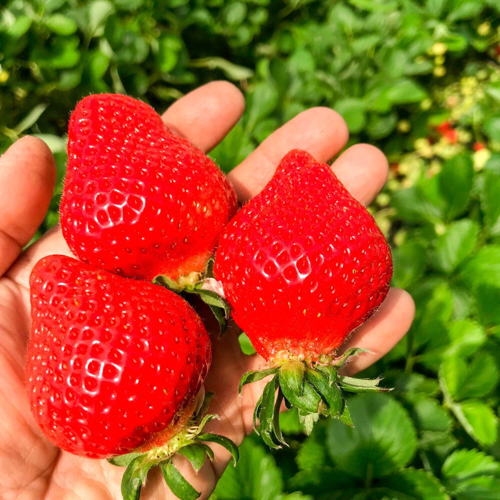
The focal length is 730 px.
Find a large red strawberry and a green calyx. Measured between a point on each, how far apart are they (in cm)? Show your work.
Large red strawberry: pixel (302, 282), depth ~ 20.2 cm
Green calyx: pixel (305, 394), depth ~ 20.0 cm
Offset across the image ~ 3.1 cm
Depth offset = 20.2 - 20.0 = 0.2 cm
Distance = sqrt(offset across the image**2 + depth offset**2) = sqrt(3.1**2 + 0.2**2) = 3.1 cm
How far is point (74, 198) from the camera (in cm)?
21.3
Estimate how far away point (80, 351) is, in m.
0.194
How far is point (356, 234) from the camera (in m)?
0.207
